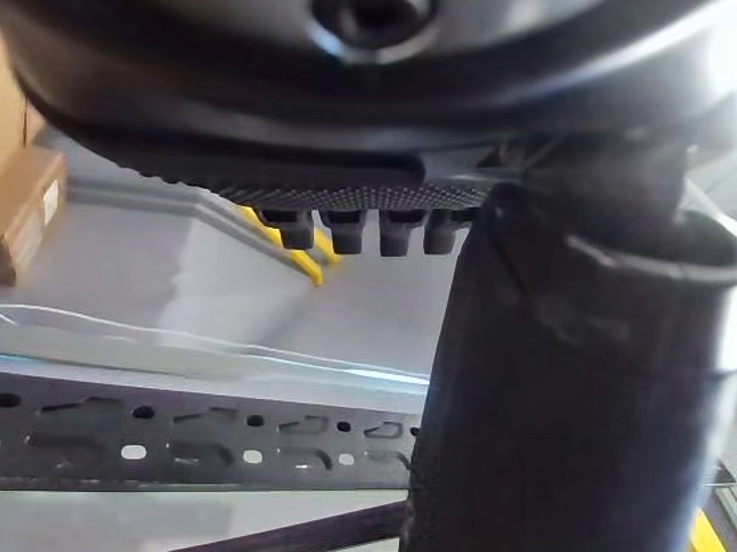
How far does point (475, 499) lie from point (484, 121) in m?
0.056

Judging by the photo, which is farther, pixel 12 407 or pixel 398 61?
pixel 12 407

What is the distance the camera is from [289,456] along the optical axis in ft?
0.780

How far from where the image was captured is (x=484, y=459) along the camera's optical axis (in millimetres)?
61

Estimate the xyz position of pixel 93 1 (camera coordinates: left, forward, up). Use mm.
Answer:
(28, 41, 28)

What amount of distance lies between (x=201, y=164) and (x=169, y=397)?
207 millimetres

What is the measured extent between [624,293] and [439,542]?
5.3 cm

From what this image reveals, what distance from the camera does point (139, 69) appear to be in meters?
0.044

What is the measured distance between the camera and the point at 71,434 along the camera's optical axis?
197 millimetres

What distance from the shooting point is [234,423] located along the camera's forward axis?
0.235 metres

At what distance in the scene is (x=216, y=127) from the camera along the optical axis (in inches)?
2.01

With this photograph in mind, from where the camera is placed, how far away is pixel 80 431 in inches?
7.82

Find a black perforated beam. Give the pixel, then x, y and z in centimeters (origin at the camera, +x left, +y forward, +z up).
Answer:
[131,430], at (12.4, 20.9, -8.1)

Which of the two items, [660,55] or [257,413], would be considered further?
[257,413]

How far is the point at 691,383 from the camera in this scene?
47mm

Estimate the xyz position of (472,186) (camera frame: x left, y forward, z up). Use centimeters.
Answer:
(-1.6, 6.2, 1.4)

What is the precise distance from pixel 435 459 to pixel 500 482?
1.2cm

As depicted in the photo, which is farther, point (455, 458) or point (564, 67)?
point (455, 458)
